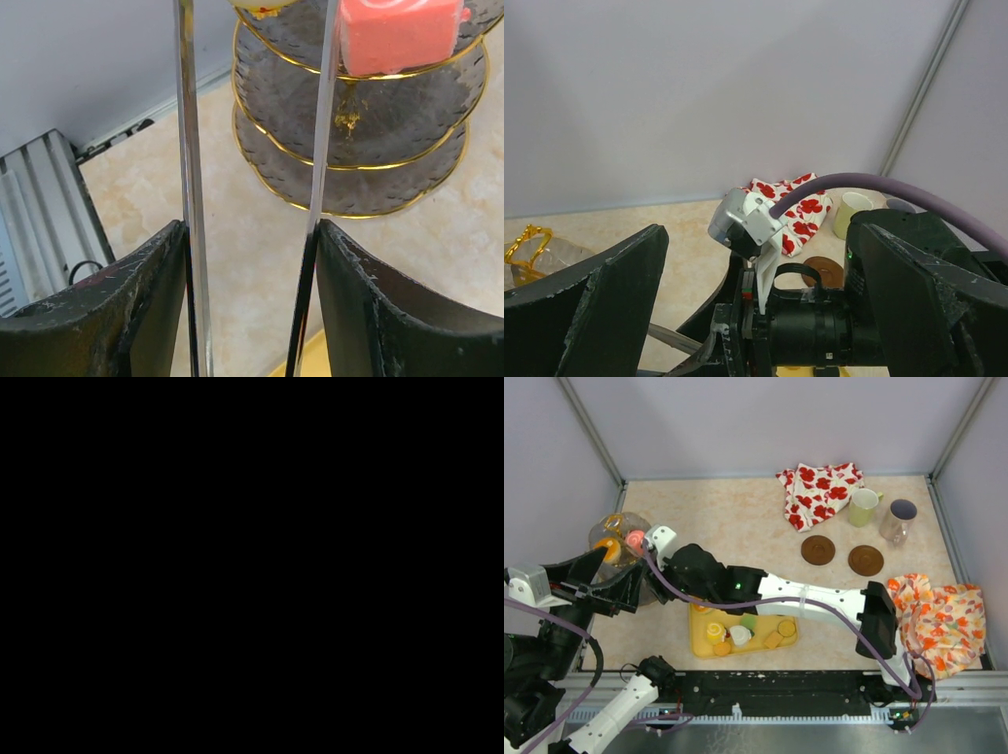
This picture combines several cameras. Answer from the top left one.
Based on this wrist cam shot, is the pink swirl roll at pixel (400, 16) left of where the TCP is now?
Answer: no
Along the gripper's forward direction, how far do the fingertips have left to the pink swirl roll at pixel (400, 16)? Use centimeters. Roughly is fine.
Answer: ~10 cm
